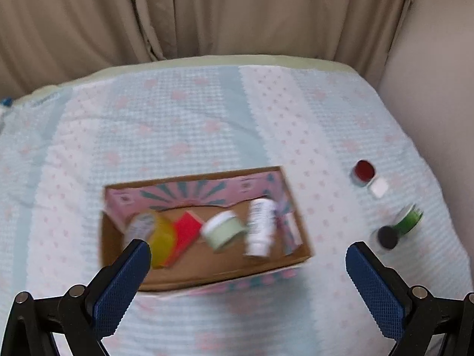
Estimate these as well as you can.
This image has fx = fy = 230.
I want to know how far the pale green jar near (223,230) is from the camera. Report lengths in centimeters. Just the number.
38.0
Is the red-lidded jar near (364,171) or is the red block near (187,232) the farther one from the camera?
red-lidded jar
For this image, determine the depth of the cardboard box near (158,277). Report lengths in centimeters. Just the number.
36.6
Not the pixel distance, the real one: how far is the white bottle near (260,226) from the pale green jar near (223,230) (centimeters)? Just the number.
6.8
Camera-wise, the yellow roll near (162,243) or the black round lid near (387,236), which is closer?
yellow roll
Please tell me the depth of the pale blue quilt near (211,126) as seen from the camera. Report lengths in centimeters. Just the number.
58.5
